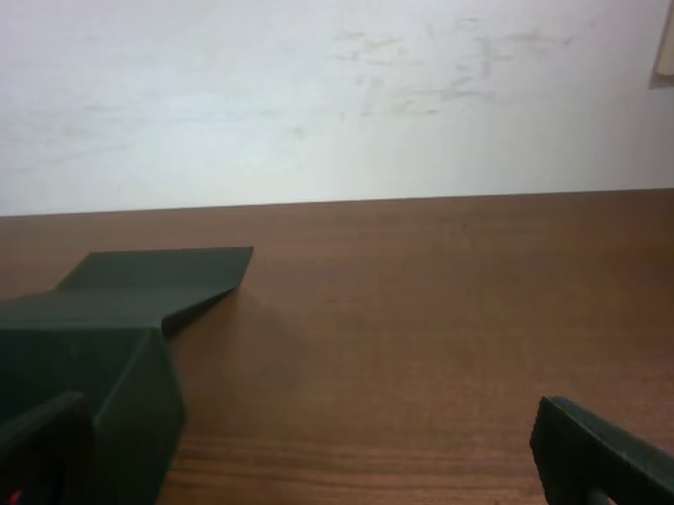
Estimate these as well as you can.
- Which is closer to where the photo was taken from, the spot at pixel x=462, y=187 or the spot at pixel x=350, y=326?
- That's the spot at pixel x=350, y=326.
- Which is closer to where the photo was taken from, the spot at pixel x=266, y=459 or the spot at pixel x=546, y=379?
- That's the spot at pixel x=266, y=459.
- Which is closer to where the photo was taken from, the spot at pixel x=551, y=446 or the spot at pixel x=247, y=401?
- That's the spot at pixel x=551, y=446.
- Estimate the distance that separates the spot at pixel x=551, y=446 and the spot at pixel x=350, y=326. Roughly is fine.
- Approximately 32 centimetres.
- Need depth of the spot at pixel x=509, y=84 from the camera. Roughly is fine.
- Maybe 56 centimetres.
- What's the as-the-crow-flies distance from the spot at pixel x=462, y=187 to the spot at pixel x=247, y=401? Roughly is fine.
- Close to 42 centimetres.
